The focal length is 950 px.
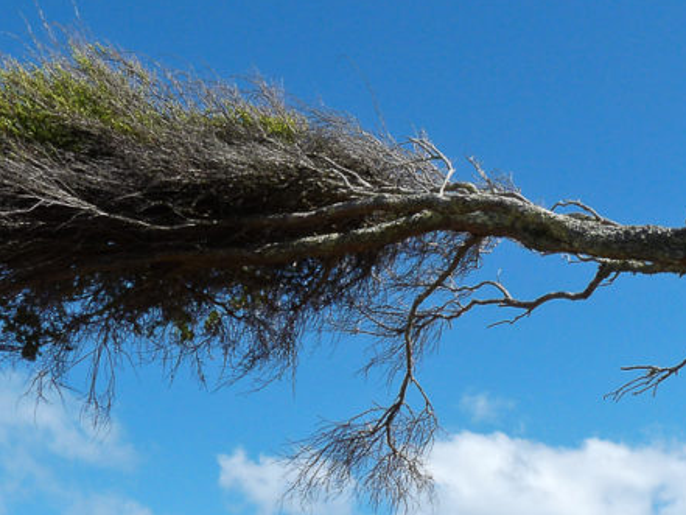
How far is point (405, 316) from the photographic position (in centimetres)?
784

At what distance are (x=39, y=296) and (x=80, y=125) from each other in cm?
129

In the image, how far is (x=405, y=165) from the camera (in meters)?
6.93

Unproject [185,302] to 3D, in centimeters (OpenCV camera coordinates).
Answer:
(-122, 35, 724)

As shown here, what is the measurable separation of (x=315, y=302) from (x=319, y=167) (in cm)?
126

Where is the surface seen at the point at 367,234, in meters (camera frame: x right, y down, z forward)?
(0.16, -0.15, 6.38)

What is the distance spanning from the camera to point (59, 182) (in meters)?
6.29

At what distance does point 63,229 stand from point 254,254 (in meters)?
1.34

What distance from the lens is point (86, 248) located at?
6.59 meters

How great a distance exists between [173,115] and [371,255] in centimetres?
181

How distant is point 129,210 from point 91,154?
69cm

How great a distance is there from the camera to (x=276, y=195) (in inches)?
264

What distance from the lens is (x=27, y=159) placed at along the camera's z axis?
20.8 feet

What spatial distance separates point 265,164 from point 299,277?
3.75 feet

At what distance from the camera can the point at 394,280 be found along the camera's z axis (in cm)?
782

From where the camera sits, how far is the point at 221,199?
666 centimetres

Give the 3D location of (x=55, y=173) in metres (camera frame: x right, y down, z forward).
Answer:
(-1.92, -0.56, 6.23)

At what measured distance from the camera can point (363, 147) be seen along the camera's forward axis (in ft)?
22.6
